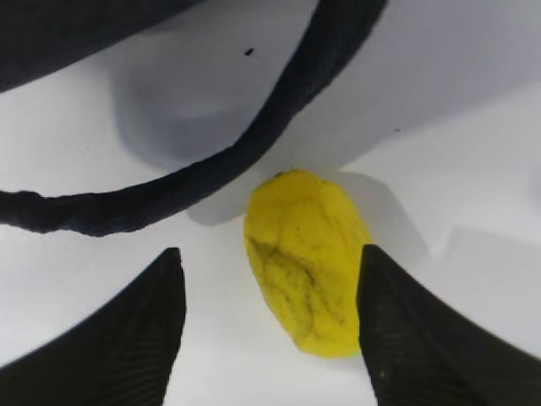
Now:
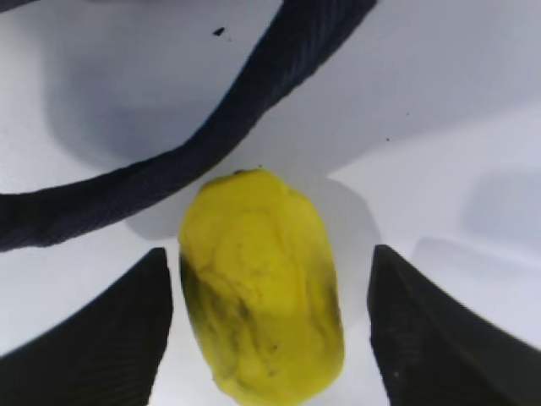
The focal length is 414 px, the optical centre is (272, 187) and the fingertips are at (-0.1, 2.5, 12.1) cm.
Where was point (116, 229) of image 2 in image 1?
[179, 219]
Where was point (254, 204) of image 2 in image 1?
[300, 196]
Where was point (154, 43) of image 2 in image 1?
[197, 66]
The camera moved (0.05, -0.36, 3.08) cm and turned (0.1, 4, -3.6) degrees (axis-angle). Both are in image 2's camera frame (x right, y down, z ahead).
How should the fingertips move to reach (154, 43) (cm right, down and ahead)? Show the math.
In image 1: (197, 66)
Lens distortion: small
Without the rotation = (197, 66) rotated by (-0.1, -4, 3.6) degrees = (175, 60)
Shift in x = 175 - 154 = 21 px
Pixels from centre = 175 - 272 = -97 px
Depth = (focal length × move right - pixels from centre × move ahead) / shift = (414 × 0.05 - (-97) × 3.08) / 21 = (20.7 - (-298.76)) / 21 = 319.46 / 21 = 15.2 cm
Right of the camera = (x - centre x) × depth / focal length = (154 - 272) × 15.2 / 414 = -4.3 cm
Down from the camera = (y - centre y) × depth / focal length = (43 - 187) × 15.2 / 414 = -5.3 cm
From the fingertips = (right, down, depth) - fingertips = (-4.3, -5.3, 15.2) - (-0.1, 2.5, 12.1) = (-4.2, -7.8, 3.1) cm
Would closing now pinch that exact spot? no
